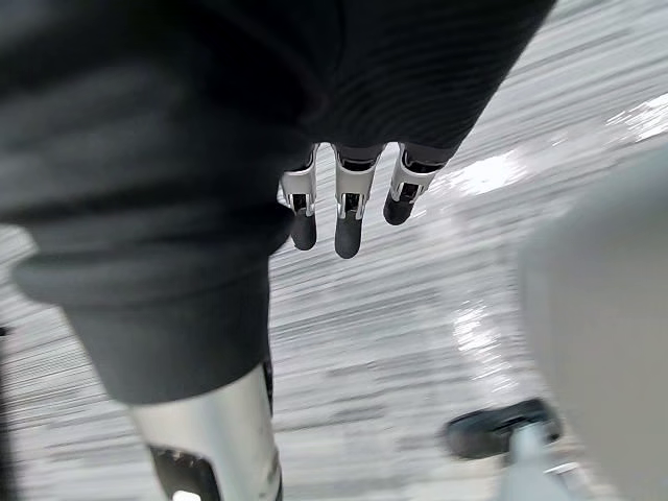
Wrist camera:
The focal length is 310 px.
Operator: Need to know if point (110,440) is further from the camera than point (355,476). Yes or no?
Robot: yes
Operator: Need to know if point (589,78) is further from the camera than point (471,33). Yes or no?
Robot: yes
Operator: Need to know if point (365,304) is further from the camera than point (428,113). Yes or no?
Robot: yes
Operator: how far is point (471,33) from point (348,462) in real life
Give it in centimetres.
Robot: 61.9 cm
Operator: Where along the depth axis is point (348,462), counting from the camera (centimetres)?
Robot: 53.9 cm
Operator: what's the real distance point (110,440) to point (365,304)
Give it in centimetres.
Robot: 72.3 cm
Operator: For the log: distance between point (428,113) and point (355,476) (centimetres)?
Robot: 61.0 cm
